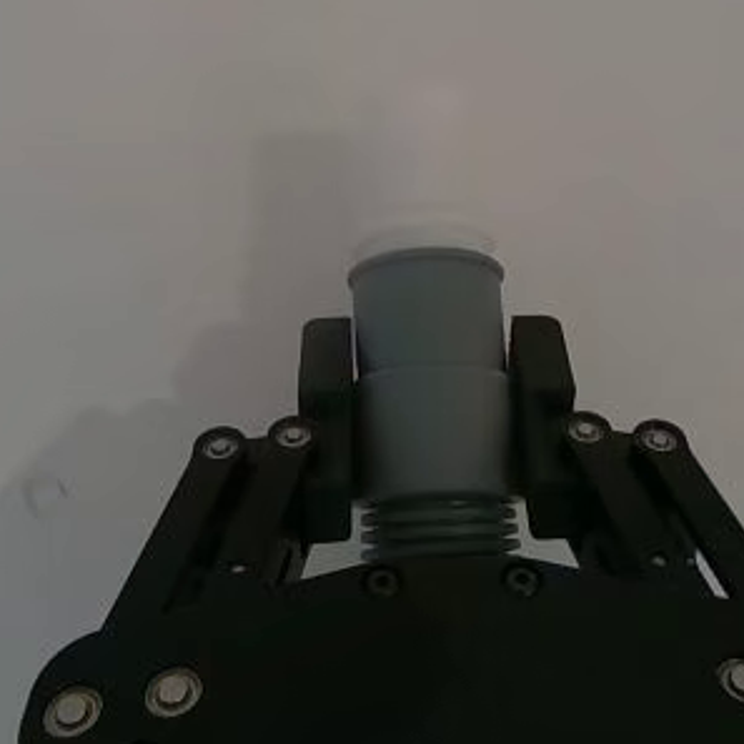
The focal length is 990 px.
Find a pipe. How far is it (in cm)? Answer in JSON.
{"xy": [424, 392], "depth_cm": 15.2}
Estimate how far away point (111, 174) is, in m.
0.205
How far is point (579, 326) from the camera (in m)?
0.190
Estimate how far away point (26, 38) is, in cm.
21.5
